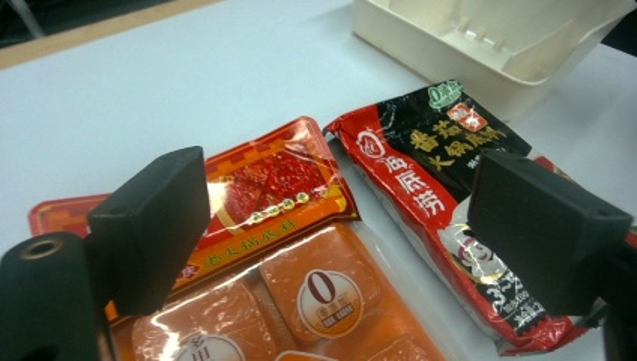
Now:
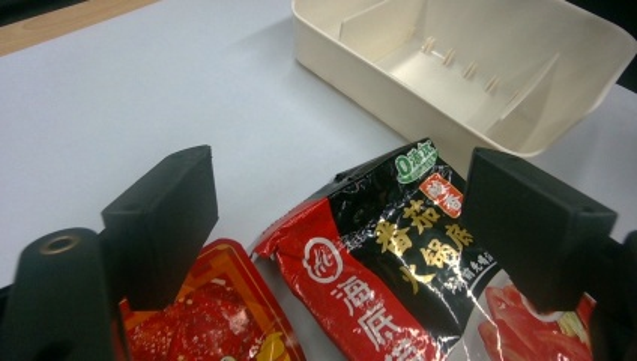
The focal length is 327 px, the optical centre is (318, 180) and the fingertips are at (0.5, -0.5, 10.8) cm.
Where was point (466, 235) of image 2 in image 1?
[481, 139]
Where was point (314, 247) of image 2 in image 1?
[364, 137]
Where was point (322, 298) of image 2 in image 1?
[370, 163]
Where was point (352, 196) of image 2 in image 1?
[394, 108]
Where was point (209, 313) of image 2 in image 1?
[292, 165]
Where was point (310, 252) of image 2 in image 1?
[362, 139]
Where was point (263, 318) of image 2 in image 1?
[326, 173]
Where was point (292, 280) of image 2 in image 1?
[349, 148]
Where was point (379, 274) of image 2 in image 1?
[412, 157]
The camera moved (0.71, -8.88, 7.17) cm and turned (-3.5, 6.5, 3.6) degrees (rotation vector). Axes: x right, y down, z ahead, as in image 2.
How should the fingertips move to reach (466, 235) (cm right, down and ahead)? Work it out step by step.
Same point in image 1: (481, 139)
Lens distortion: small
With the camera's turn undone = (481, 139) rotated by (3.5, -6.5, -3.6) degrees = (435, 112)
Parallax in y = 112 − 235 = -123 px
Pixels from centre = 112 − 180 = -68 px
Depth = (focal length × move down − pixels from centre × move ahead) / parallax = (327 × (-8.88) − (-68) × 7.17) / (-123) = (-2903.76 − (-487.56)) / (-123) = -2416.2 / (-123) = 19.6 cm
Right of the camera = (x − centre x) × depth / focal length = (466 − 318) × 19.6 / 327 = 8.9 cm
Down from the camera = (y − centre y) × depth / focal length = (235 − 180) × 19.6 / 327 = 3.3 cm
Offset = (right, down, depth) − fingertips = (8.9, 3.3, 19.6) − (0.5, -0.5, 10.8) = (8.4, 3.8, 8.8) cm
Is that point where the fingertips would close? no
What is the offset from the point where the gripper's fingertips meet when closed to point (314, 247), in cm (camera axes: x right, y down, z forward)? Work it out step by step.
Same point in image 1: (364, 137)
Lens distortion: small
With the camera's turn undone = (364, 137) rotated by (3.5, -6.5, -3.6) degrees = (323, 115)
Parallax in y = 115 − 247 = -132 px
Pixels from centre = 115 − 180 = -65 px
Depth = (focal length × move down − pixels from centre × move ahead) / parallax = (327 × (-8.88) − (-65) × 7.17) / (-132) = (-2903.76 − (-466.05)) / (-132) = -2437.71 / (-132) = 18.5 cm
Right of the camera = (x − centre x) × depth / focal length = (314 − 318) × 18.5 / 327 = -0.2 cm
Down from the camera = (y − centre y) × depth / focal length = (247 − 180) × 18.5 / 327 = 3.8 cm
Offset = (right, down, depth) − fingertips = (-0.2, 3.8, 18.5) − (0.5, -0.5, 10.8) = (-0.7, 4.3, 7.7) cm
Is that point where the fingertips would close? no
